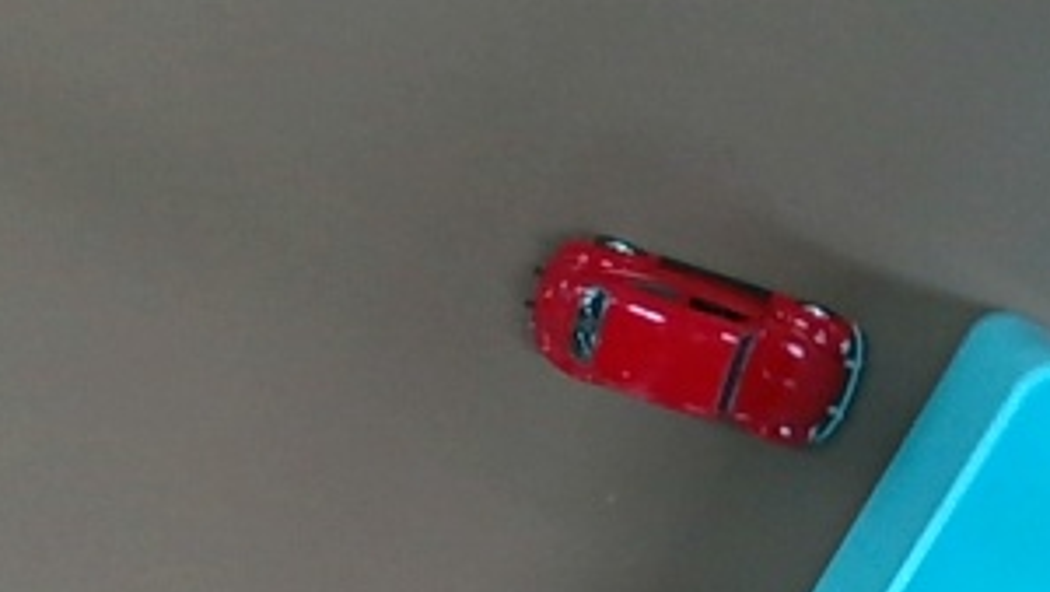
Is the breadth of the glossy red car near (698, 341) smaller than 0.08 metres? Yes
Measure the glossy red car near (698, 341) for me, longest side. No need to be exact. 0.10 metres
